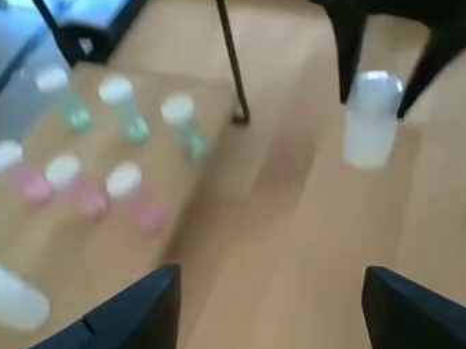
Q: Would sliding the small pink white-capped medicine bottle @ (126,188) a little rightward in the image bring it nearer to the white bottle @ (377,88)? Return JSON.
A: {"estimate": "yes"}
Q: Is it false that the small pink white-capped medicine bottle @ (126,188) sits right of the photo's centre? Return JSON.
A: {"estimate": "yes"}
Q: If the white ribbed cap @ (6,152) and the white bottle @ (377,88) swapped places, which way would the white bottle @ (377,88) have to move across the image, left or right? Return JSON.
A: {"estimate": "left"}
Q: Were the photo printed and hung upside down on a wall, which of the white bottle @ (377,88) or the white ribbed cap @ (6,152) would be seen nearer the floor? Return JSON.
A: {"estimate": "the white bottle"}
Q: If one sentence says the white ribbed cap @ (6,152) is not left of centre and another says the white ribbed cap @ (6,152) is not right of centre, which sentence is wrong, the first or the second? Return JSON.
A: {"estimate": "the first"}
